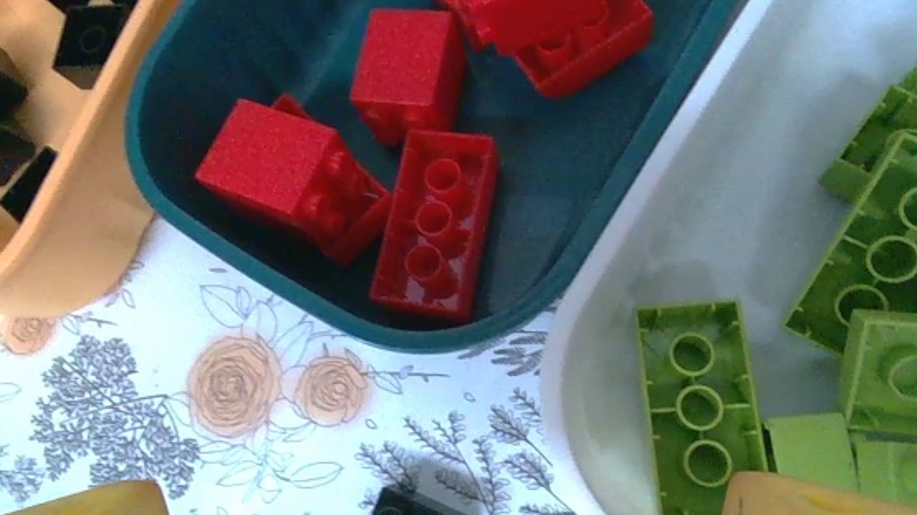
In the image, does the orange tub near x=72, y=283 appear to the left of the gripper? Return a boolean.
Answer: True
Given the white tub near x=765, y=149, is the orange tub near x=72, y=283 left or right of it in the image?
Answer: left
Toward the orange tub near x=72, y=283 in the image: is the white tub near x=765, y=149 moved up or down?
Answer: down
